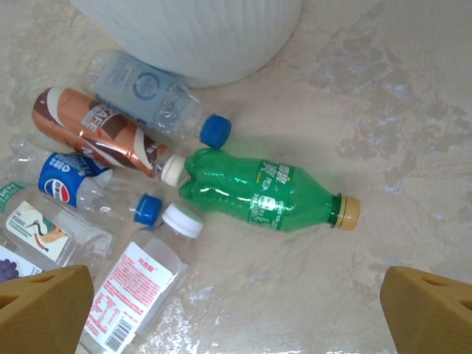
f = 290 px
In top-left-origin pixel coordinates, would checking whether the y of the green bottle located at (265, 192) exceeds the y of the brown coffee bottle located at (104, 128) return true?
Yes.

If you cut the photo vertically between the green bottle located at (265, 192) and the white-capped bottle located at (136, 284), would the white-capped bottle located at (136, 284) be on the left-hand piece?
Yes.

Which way do you tap the green bottle located at (265, 192), left or right in this view, to close the gap between it and the white-capped bottle located at (136, 284)?
Left.

